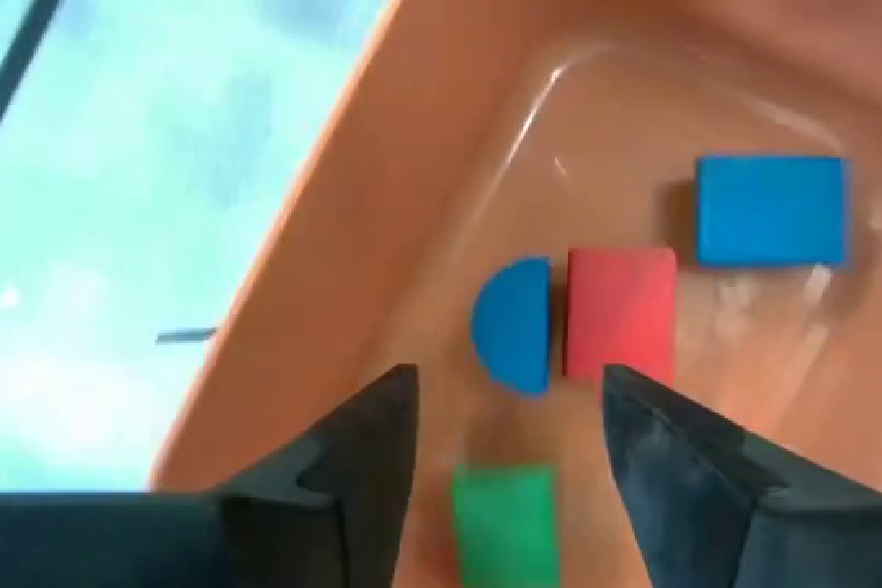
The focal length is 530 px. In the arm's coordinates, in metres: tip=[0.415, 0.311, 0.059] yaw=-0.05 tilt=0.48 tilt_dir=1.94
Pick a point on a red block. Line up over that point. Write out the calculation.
Red block: pixel (621, 278)
Where the gripper would land: (528, 383)
Error right in the image ≈ 0.024 m
Error up in the image ≈ 0.026 m
Image right, in the arm's axes = (cos(yaw), sin(yaw)) = (cos(-0.05), sin(-0.05)) = (0.999, -0.050)
Image up, in the arm's axes = (-sin(yaw), cos(yaw)) = (0.050, 0.999)
Move = error right × image right + error up × image up = 0.024 × (0.999, -0.050) + 0.026 × (0.050, 0.999) = (0.025, 0.025) m
Target = tip + move = (0.415, 0.311) + (0.025, 0.025) = (0.440, 0.336) m
Length of the move = √(0.025² + 0.025²) = 0.035 m
Lined up to begin with (within 0.02 m)? 0.035 ≥ 0.02, so no
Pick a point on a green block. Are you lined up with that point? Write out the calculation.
Green block: pixel (502, 495)
Where the gripper would land: (528, 383)
Error right in the image ≈ -0.008 m
Error up in the image ≈ -0.028 m
Image right, in the arm's axes = (cos(yaw), sin(yaw)) = (cos(-0.05), sin(-0.05)) = (0.999, -0.050)
Image up, in the arm's axes = (-sin(yaw), cos(yaw)) = (0.050, 0.999)
Move = error right × image right + error up × image up = -0.008 × (0.999, -0.050) + (-0.028) × (0.050, 0.999) = (-0.009, -0.028) m
Target = tip + move = (0.415, 0.311) + (-0.009, -0.028) = (0.406, 0.283) m
Length of the move = √((-0.009)² + (-0.028)²) = 0.029 m
Lined up (within 0.02 m)? 0.029 ≥ 0.02, so no
